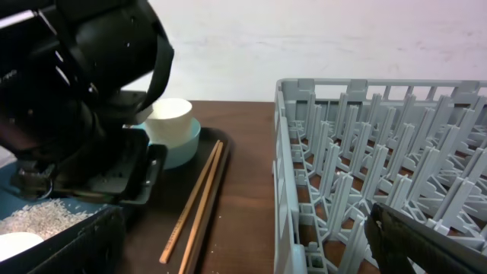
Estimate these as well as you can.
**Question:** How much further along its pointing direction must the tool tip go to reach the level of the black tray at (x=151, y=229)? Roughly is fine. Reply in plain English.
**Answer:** The remaining forward travel before the fingers are even with the black tray at (x=151, y=229) is 0.14 meters.

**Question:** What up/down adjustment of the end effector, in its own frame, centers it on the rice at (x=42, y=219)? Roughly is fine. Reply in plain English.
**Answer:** The up/down offset of the rice at (x=42, y=219) from the tool axis, in the end effector's frame, is 0.15 meters down.

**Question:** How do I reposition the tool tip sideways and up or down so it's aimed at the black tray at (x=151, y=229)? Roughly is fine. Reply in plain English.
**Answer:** In the wrist camera view, aligning the jaws with the black tray at (x=151, y=229) takes a move of 0.11 meters to the left and 0.15 meters down.

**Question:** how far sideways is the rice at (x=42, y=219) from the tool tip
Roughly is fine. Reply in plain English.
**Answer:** For the fingers to line up with the rice at (x=42, y=219), the hand should shift 0.24 meters to the left.

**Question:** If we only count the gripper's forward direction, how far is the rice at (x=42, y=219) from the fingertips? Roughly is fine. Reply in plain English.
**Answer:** The approach depth from the fingertips to the rice at (x=42, y=219) is about 0.15 meters.

